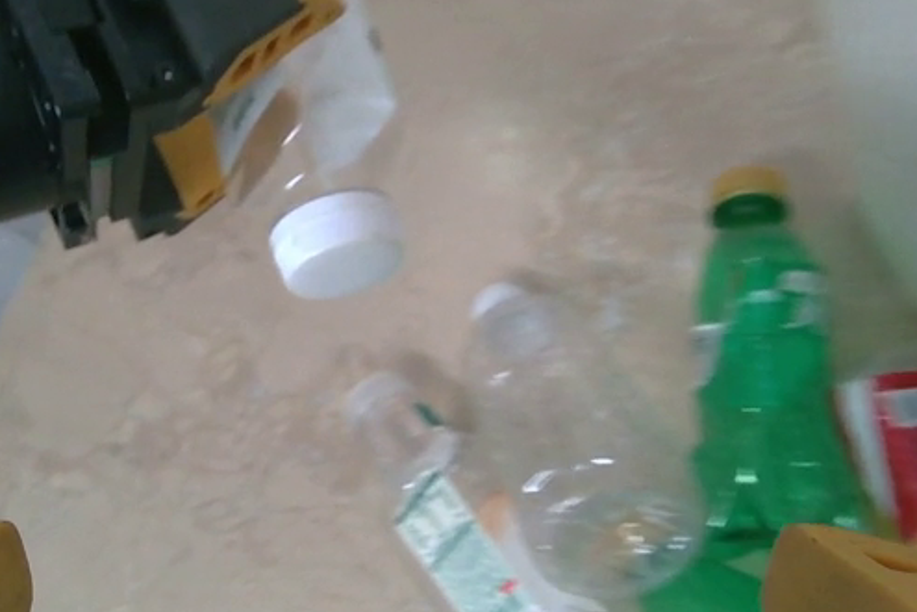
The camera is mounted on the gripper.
Which side of the green bottle at column 771, row 457, right or left as the camera sees it, would you poke so that it slides closer to the white cap at column 334, row 245?
[A] left
[B] right
Answer:
B
If the green bottle at column 771, row 457 swapped spots with whatever lies at the centre of the frame, would the centre item head left or right?
[A] left
[B] right
Answer:
B
A curtain is lowered over the photo from its top edge. Which of the green bottle at column 771, row 457 or the white cap at column 334, row 245 gets covered first?
[A] the green bottle
[B] the white cap
Answer:
B
